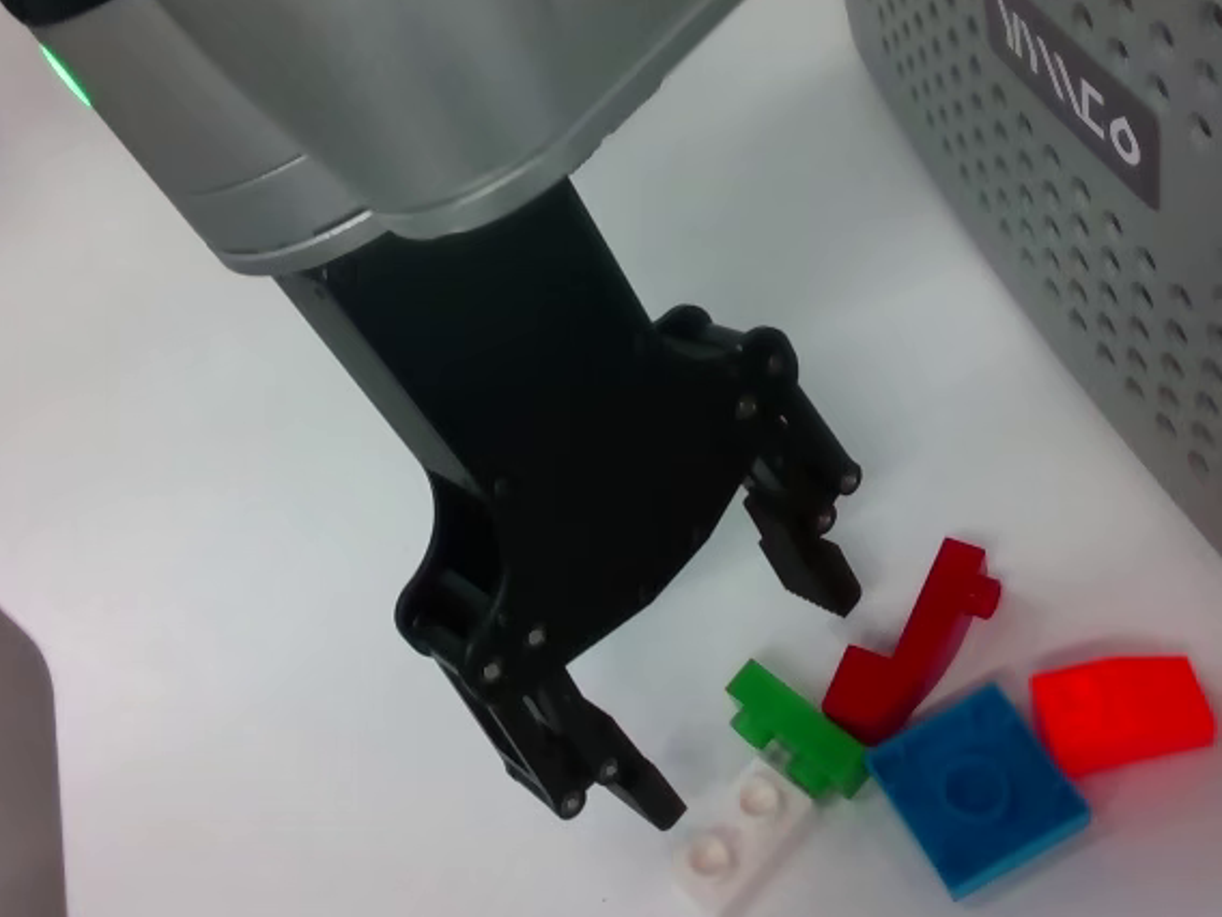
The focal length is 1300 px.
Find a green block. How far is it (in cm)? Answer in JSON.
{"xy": [775, 715], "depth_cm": 28.1}
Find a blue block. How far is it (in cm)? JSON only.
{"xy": [986, 801], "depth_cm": 25.9}
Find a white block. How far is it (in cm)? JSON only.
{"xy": [745, 827], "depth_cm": 28.2}
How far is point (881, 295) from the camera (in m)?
0.345
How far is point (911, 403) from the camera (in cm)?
32.4
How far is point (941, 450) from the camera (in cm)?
31.5
